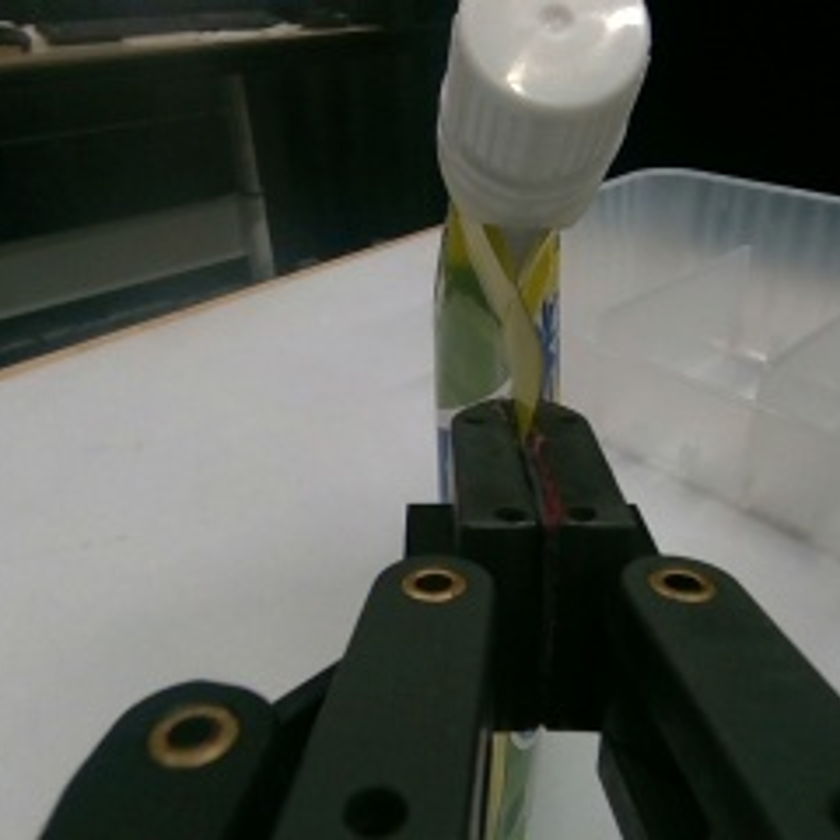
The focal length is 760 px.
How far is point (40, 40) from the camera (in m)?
1.204
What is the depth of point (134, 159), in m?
1.633
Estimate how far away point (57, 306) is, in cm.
162.7
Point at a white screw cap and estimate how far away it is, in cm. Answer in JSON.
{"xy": [547, 57], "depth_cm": 8.0}
